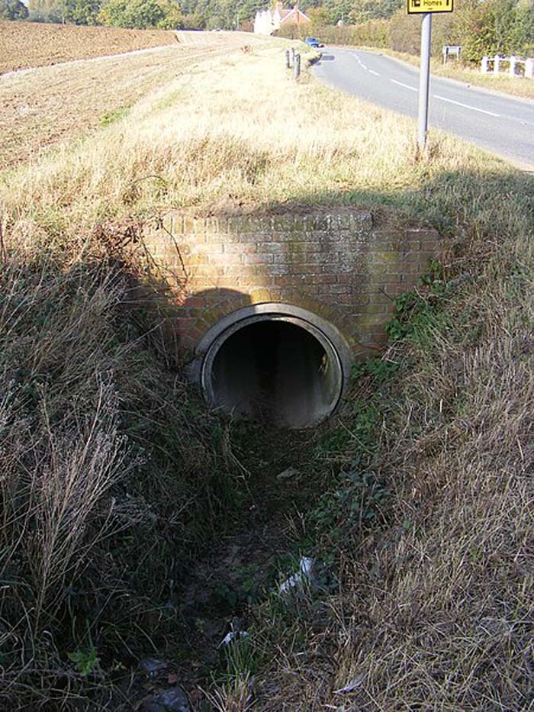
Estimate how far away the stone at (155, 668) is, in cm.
352.0
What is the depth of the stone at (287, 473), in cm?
586.3
